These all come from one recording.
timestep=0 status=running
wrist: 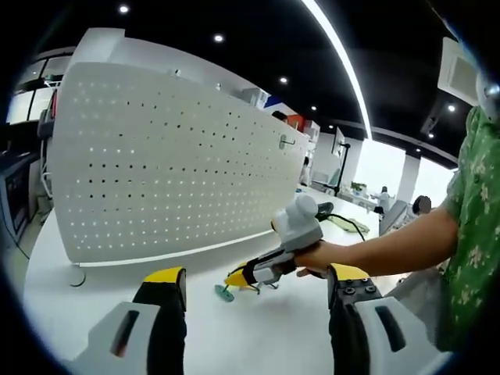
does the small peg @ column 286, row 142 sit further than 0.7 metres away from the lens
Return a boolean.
false
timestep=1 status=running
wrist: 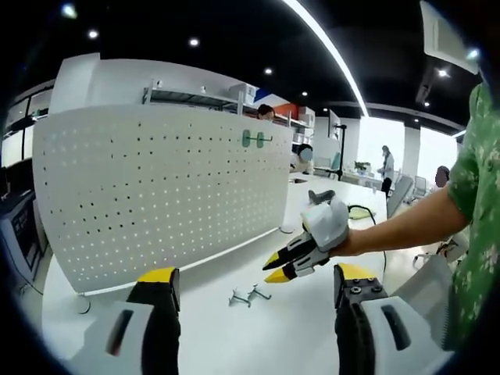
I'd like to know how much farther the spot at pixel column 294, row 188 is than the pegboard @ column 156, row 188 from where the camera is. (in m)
~1.029 metres
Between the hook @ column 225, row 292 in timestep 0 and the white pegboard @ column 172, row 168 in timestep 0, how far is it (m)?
~0.254 metres
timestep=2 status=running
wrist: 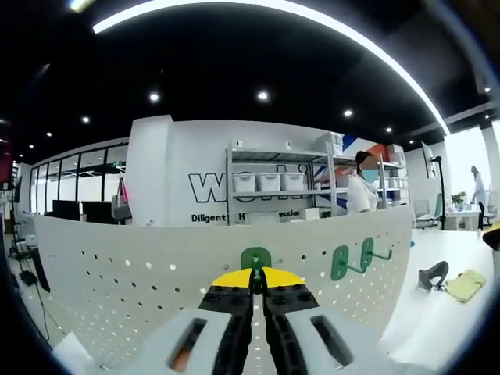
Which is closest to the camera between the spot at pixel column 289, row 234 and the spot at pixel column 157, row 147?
the spot at pixel column 289, row 234
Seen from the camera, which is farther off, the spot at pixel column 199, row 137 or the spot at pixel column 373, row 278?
the spot at pixel column 199, row 137
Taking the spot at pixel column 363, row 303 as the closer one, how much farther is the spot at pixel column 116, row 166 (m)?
~2.341 metres
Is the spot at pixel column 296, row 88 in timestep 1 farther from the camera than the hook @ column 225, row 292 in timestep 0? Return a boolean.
true
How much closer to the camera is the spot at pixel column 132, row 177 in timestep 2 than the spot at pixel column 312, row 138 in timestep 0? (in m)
2.633 metres
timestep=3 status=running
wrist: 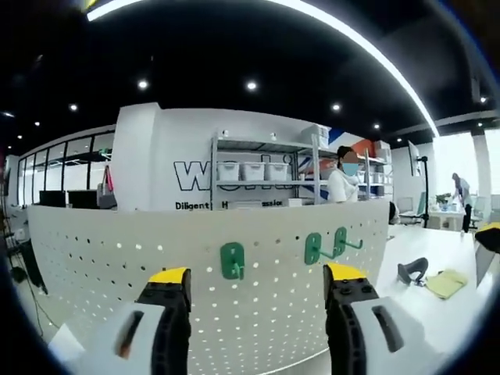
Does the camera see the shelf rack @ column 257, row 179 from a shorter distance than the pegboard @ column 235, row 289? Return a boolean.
false
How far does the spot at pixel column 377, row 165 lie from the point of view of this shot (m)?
~3.426 metres
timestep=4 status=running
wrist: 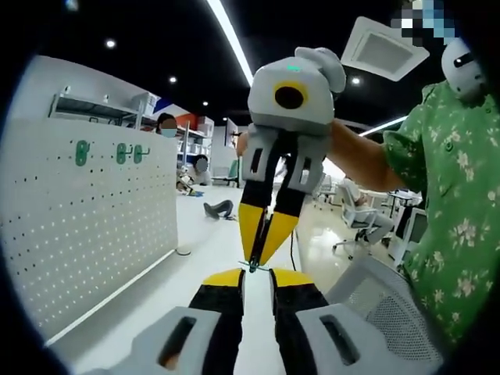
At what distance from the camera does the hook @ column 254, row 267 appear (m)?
~0.122 metres
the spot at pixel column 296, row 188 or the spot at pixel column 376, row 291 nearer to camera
the spot at pixel column 296, row 188
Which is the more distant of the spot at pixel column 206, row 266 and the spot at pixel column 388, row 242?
the spot at pixel column 388, row 242
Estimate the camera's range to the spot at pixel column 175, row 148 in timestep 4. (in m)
~0.457 metres
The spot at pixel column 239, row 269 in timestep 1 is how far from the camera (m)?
~0.382 metres
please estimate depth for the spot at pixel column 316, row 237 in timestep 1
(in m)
~0.247 metres
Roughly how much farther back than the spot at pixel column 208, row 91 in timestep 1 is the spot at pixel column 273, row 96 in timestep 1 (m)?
~1.258 metres
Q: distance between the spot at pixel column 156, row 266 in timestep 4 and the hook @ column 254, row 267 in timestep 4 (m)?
~0.418 metres
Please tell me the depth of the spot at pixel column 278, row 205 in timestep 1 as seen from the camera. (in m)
~0.583 metres
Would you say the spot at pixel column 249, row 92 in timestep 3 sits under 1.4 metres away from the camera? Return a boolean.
false
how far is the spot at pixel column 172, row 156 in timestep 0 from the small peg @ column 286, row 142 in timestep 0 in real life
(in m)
~0.327 metres
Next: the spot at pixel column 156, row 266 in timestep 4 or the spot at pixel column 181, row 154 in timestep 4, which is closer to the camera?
the spot at pixel column 156, row 266 in timestep 4
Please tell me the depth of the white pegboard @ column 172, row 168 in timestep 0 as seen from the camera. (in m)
~0.276 metres
